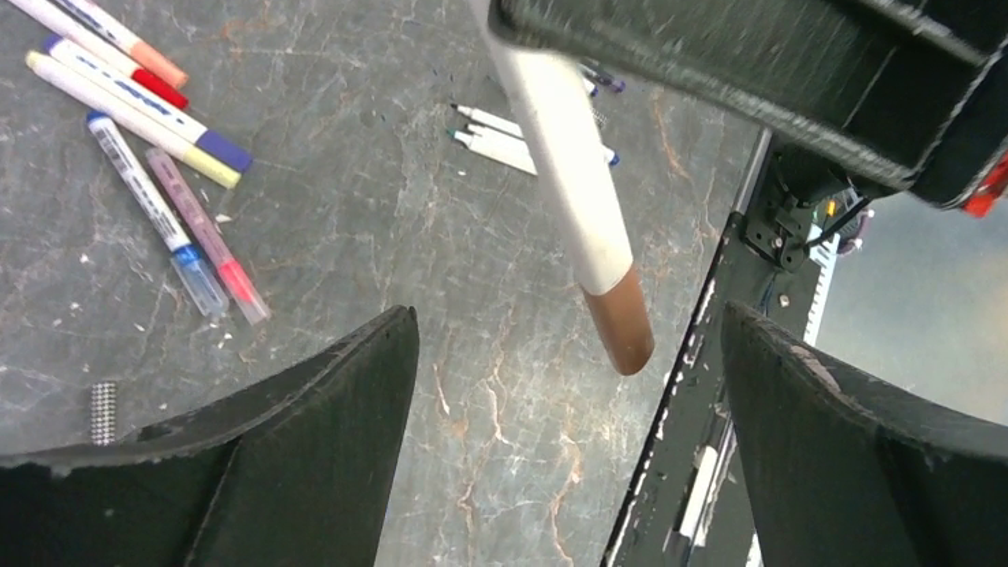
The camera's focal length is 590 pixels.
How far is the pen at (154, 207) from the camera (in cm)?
33.4
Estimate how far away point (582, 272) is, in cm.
11.4
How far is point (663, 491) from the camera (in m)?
0.447
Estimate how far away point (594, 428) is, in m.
0.435
